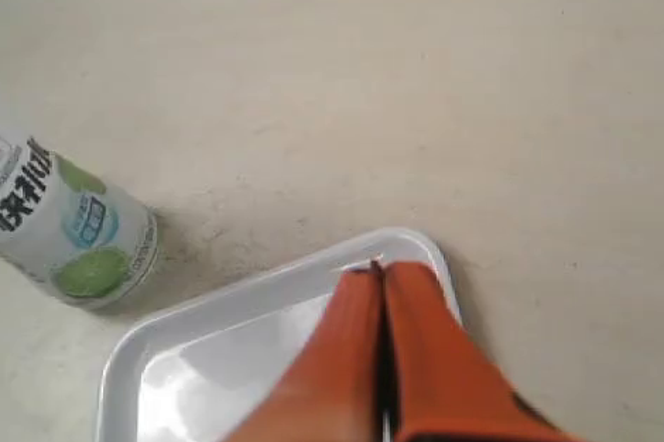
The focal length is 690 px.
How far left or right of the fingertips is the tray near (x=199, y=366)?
9.2 cm left, approximately.
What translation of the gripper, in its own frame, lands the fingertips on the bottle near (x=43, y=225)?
It's 16.4 cm left, 8.8 cm down and 20.5 cm forward.
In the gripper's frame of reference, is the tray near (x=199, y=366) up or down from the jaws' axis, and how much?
About 16.4 cm down.
